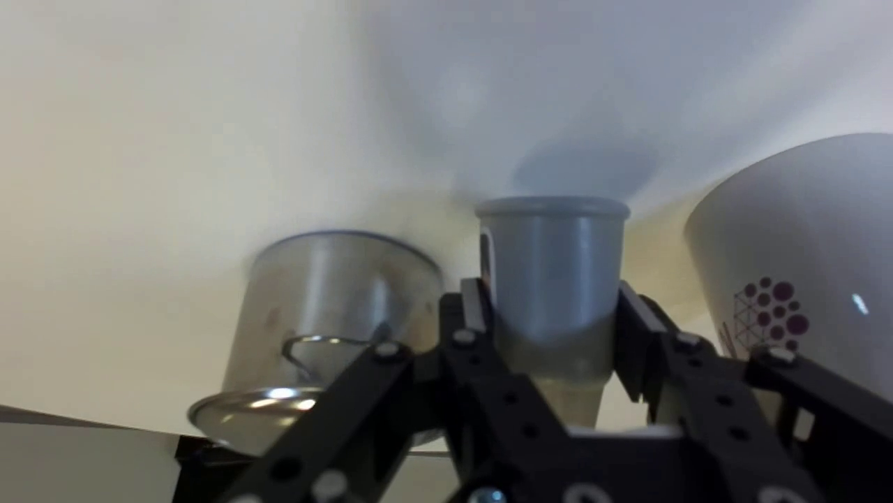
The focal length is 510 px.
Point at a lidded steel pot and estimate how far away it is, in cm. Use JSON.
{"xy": [327, 300], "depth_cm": 18.8}
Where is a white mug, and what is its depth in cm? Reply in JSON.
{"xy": [802, 258], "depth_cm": 15.1}
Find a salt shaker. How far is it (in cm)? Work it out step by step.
Pixel: (559, 272)
Edge pixels: (491, 301), (614, 314)
Size in pixels = √((614 − 491)² + (314 − 301)²) = 124 px
Physical size ≈ 3.6 cm
Depth = focal length × physical size / size in pixels = 510 × 3.6 / 124 = 14.8 cm
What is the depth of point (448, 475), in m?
1.23
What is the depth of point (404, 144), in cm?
16.7
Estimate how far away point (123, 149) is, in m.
0.17
